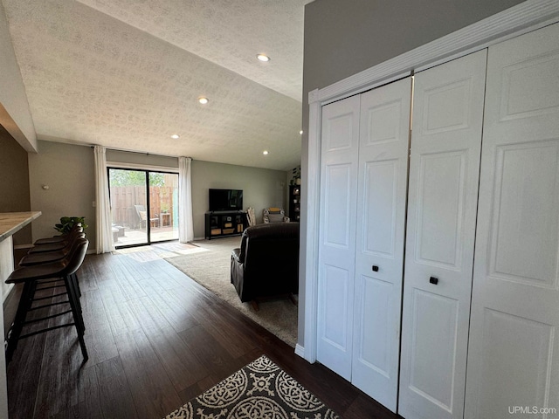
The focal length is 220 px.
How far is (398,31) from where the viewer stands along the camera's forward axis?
1276 mm

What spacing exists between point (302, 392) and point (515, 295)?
138 cm

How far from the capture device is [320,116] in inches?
67.3

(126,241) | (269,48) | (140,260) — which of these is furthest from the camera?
(126,241)

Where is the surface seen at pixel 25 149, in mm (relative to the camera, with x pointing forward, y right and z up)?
(4453, -5216, 1230)

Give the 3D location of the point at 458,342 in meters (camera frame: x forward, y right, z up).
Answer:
(1.14, 0.94, -0.70)

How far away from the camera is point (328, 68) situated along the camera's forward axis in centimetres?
164

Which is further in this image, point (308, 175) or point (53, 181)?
point (53, 181)

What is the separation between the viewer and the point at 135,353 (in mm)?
1881

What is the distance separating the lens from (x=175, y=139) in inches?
212

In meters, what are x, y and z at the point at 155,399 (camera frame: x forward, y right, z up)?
(1.46, -0.84, -1.28)

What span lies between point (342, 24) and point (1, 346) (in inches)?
108

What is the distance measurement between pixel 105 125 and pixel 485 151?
5.77 metres

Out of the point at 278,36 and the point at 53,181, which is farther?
the point at 53,181

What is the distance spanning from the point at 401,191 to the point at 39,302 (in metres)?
4.20

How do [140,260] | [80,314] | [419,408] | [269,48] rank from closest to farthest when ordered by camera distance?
[419,408]
[80,314]
[269,48]
[140,260]

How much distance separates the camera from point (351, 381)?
159 centimetres

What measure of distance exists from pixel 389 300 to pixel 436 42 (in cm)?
148

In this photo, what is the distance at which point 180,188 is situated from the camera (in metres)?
6.51

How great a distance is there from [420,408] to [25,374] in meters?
2.76

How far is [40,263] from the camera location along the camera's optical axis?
215cm

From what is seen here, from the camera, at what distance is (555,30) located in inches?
34.6

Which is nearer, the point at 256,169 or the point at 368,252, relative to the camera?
the point at 368,252
